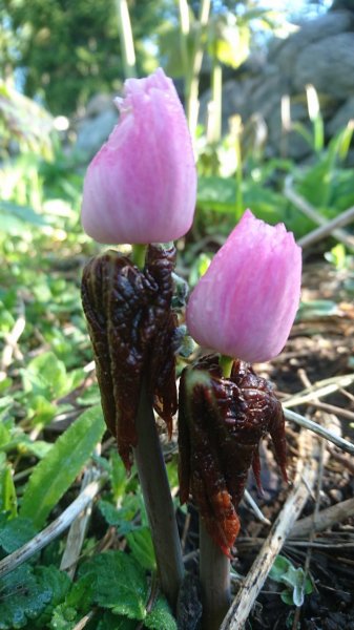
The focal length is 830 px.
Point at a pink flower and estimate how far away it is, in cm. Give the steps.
Pixel: (143, 169)
Opposite edges: (128, 240), (162, 70)
Size in pixels = sqrt((162 - 128)^2 + (240 - 70)^2) = 173 px
Real size: about 4.1 cm
Depth = focal length * real size / size in pixels = 830 * 4.1 / 173 = 19.7 cm
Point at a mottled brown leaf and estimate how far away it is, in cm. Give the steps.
Pixel: (132, 338)
Opposite edges: (126, 256), (130, 466)
Size in pixels = sqrt((130 - 126)^2 + (466 - 256)^2) = 210 px
Real size: about 5.2 cm
Depth = focal length * real size / size in pixels = 830 * 5.2 / 210 = 20.6 cm
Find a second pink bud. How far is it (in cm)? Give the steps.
Pixel: (248, 293)
Opposite edges: (226, 354), (272, 226)
Size in pixels = sqrt((272 - 226)^2 + (354 - 226)^2) = 136 px
Real size: about 3.3 cm
Depth = focal length * real size / size in pixels = 830 * 3.3 / 136 = 20.1 cm
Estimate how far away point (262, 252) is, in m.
0.199
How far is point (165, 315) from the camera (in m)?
0.208
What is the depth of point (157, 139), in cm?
19.3
